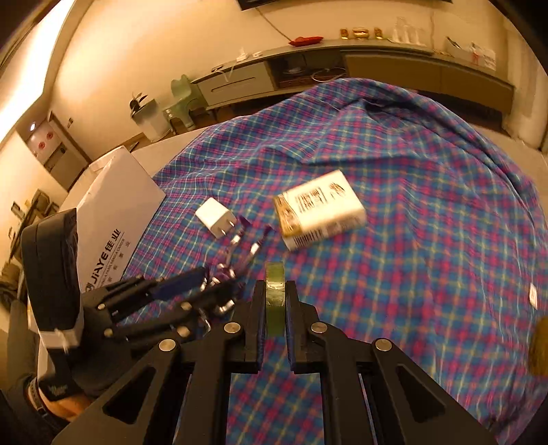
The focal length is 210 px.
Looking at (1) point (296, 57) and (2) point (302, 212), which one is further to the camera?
(1) point (296, 57)

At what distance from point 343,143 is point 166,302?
27.6cm

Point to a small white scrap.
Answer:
(533, 296)

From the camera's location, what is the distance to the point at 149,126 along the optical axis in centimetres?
176.9

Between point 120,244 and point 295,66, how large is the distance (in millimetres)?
1588

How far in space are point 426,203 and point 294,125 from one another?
23.4 centimetres

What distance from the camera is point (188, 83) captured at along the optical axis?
1479 mm

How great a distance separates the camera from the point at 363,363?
0.060m

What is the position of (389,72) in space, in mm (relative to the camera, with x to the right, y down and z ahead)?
(629, -872, 770)

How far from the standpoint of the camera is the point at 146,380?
49 mm

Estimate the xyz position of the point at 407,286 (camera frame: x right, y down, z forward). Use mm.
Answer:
(102, 42, 134)

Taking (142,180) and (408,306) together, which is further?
(142,180)

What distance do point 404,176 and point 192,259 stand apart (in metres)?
0.251

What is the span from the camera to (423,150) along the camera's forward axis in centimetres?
20.5

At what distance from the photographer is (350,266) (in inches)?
6.38

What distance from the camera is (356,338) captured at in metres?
0.130

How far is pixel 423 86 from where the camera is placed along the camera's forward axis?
28.93 inches

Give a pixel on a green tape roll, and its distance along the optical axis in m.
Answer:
(275, 291), 0.107 m

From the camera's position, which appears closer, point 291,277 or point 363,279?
point 363,279
